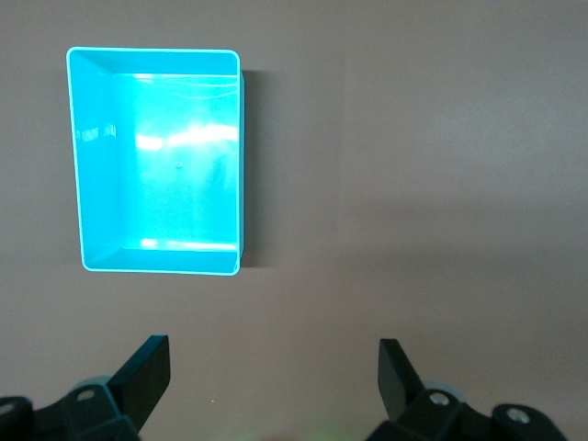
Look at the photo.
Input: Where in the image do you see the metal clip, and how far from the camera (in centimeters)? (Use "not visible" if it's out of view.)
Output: not visible
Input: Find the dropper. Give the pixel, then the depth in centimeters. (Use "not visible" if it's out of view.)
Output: not visible
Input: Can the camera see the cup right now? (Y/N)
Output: N
